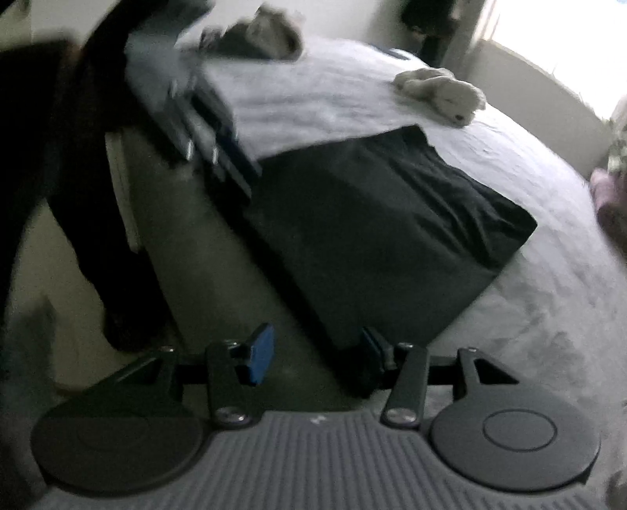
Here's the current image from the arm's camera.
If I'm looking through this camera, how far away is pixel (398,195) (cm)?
Approximately 27.5 cm.
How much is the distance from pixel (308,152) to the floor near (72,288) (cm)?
Just about 84.4 cm.
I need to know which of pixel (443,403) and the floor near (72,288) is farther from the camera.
I'd go with the floor near (72,288).
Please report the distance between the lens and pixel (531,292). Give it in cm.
Estimated at 25.6 cm.
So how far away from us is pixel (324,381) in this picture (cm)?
That's 15.6 cm.
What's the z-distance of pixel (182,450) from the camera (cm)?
That's 4.2 cm.
